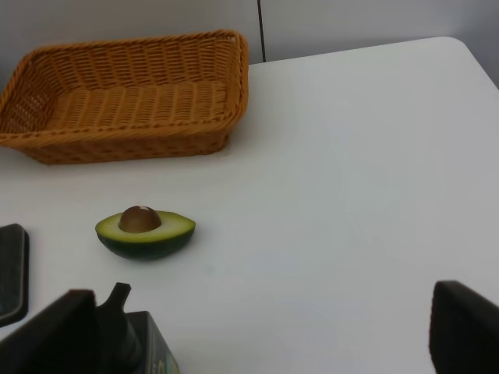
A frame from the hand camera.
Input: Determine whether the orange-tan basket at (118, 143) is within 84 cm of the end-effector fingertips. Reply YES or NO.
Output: YES
